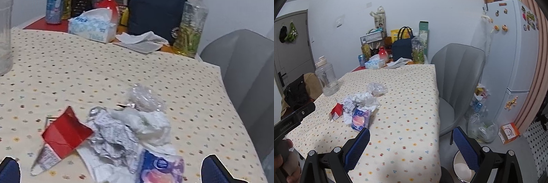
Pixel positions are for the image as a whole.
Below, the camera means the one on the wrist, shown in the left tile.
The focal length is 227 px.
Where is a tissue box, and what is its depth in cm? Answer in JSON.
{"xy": [93, 26], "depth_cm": 67.8}
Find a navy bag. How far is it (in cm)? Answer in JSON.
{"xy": [158, 12], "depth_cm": 76.6}
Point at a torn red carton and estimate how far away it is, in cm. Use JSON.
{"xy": [66, 136], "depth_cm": 29.3}
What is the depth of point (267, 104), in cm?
65.2
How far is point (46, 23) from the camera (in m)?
0.83
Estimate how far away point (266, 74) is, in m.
0.69
